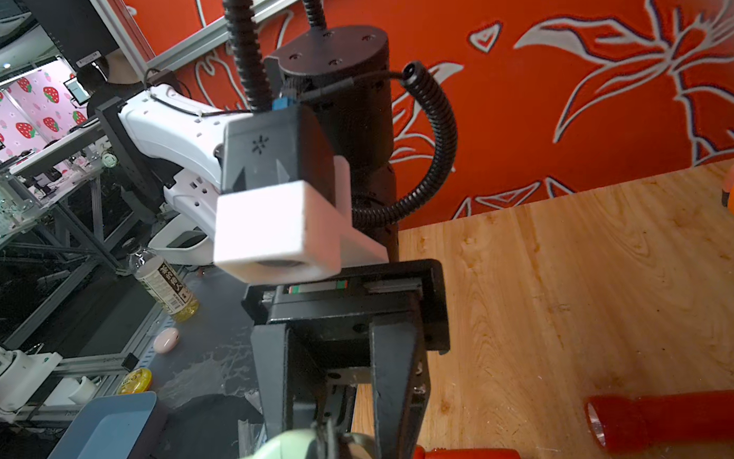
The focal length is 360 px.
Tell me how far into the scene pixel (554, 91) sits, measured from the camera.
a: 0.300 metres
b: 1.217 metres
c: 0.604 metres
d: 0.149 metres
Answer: c
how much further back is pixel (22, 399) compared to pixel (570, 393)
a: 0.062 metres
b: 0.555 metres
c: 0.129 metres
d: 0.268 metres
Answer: d
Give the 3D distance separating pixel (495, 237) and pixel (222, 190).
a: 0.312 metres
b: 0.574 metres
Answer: b
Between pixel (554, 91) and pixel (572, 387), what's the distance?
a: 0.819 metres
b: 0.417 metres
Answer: b
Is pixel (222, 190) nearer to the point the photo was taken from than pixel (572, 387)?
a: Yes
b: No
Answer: a
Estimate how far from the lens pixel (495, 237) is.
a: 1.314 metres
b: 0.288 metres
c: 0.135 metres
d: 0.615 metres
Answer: d
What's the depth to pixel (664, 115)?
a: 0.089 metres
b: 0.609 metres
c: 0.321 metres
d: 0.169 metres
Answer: b
